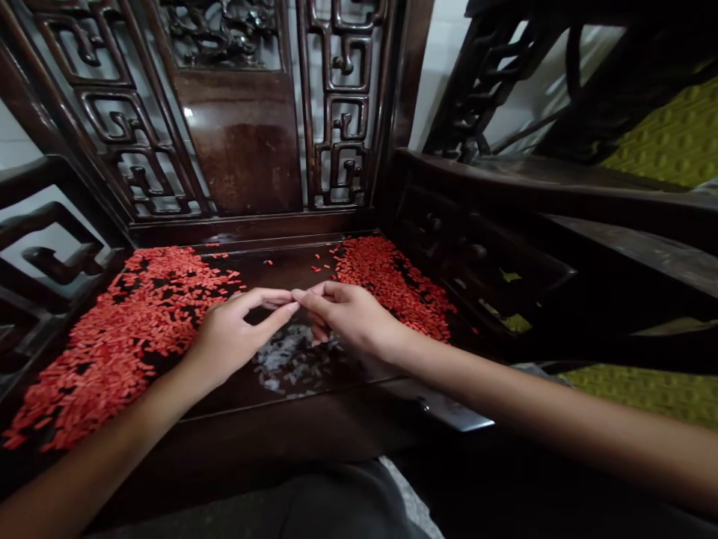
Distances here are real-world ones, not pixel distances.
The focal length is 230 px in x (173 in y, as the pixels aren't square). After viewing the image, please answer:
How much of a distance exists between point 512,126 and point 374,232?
449mm

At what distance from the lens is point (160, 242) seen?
440 millimetres

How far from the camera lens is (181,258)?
418 millimetres

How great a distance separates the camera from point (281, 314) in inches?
9.54

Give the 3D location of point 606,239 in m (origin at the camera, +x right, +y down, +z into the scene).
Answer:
(0.241, -0.040, 0.277)

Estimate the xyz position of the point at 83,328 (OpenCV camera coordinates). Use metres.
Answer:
(-0.378, 0.107, 0.261)

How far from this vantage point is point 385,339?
0.203 m

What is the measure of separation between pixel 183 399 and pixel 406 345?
0.202 m

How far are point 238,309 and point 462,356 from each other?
199mm

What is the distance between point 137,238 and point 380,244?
0.524 meters

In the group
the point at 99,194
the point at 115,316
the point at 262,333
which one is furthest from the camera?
the point at 99,194

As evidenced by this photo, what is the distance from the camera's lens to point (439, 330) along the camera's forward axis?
36.3 cm

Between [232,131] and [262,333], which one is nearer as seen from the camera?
[262,333]

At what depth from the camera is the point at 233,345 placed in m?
0.206

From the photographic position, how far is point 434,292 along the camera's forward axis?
1.374 ft

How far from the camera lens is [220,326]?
0.203m

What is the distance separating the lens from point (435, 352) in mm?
193

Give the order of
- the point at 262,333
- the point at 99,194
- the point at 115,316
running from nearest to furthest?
the point at 262,333 → the point at 115,316 → the point at 99,194

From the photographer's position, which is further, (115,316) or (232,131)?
(232,131)

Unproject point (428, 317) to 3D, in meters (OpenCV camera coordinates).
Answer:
(0.102, 0.096, 0.379)

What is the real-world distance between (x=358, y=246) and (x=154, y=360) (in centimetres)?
43.5

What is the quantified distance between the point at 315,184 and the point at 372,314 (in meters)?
0.375
